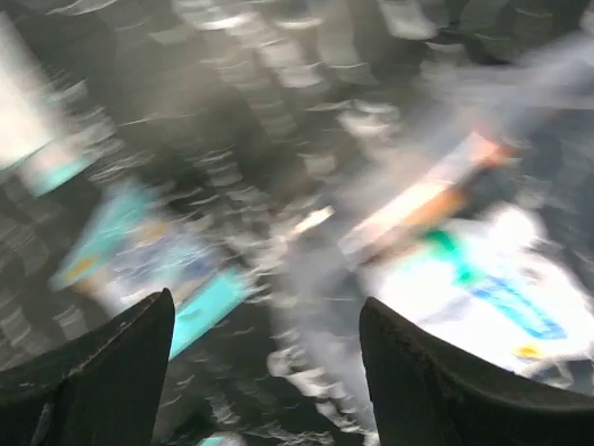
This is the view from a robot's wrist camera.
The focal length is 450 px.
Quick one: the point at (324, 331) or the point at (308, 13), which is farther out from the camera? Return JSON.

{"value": "point at (324, 331)"}

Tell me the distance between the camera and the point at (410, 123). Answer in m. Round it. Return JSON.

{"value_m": 0.28}

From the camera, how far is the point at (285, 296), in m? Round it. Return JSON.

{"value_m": 0.29}

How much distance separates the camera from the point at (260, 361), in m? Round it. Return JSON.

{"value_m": 0.30}

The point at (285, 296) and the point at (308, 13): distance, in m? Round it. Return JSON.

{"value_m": 0.17}

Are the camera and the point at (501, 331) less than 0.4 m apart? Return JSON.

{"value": true}

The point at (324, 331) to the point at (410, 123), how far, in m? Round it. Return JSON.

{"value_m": 0.15}

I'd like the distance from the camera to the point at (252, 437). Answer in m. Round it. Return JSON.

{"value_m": 0.32}

